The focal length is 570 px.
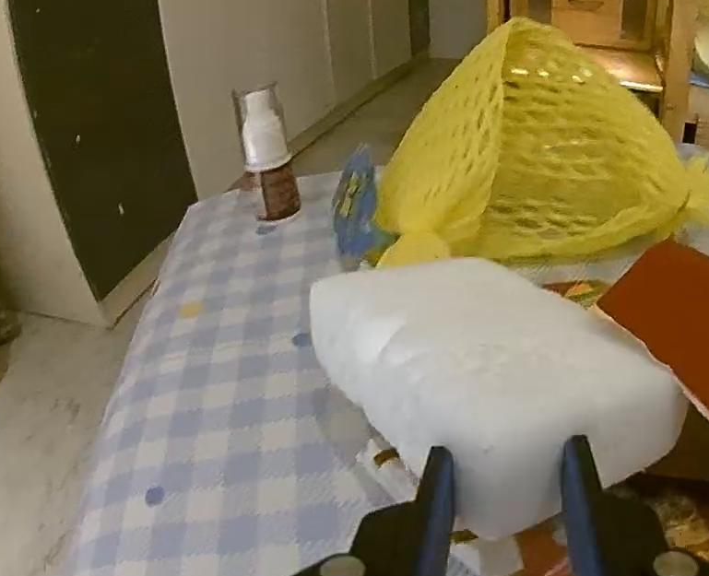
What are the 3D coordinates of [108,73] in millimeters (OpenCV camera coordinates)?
(-505, -414, 990)

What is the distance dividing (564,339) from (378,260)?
145 mm

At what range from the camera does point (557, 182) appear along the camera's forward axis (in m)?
0.30

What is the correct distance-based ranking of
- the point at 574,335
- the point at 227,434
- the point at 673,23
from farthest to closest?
the point at 673,23
the point at 227,434
the point at 574,335

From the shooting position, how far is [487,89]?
0.844 ft

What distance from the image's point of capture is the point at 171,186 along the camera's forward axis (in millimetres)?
1229

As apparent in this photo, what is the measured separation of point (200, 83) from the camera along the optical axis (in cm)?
125.2

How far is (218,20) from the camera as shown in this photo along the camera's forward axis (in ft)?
4.12

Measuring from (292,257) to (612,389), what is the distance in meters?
0.26

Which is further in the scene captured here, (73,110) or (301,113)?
(301,113)

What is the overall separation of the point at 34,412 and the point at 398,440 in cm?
103.8

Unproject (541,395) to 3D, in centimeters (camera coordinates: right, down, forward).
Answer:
(3.8, 2.2, 11.0)

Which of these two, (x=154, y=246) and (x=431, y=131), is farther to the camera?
(x=154, y=246)

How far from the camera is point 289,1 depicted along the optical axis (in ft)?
4.94

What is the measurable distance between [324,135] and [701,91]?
3.844ft

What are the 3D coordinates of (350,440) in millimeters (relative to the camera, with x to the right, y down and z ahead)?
(-3, 59, 218)

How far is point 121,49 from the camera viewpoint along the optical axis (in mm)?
1003

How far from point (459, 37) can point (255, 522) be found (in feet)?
9.05

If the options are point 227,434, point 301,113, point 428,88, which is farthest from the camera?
point 428,88

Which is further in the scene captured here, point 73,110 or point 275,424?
point 73,110

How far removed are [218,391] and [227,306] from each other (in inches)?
2.74

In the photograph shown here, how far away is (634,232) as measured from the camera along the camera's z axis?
27.5cm

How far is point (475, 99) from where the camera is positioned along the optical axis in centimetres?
26.0
